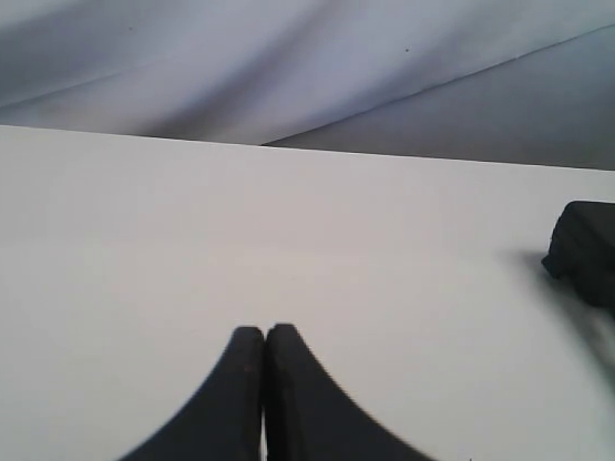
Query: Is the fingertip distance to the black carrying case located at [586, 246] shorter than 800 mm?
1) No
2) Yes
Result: 2
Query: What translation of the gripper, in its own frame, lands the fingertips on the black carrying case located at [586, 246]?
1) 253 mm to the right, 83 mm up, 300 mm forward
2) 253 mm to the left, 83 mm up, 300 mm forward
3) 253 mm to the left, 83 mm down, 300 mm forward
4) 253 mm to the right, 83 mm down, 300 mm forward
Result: 4
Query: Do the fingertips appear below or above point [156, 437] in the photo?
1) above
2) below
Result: 1
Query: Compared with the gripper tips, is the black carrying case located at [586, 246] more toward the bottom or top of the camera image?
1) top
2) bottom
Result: 1
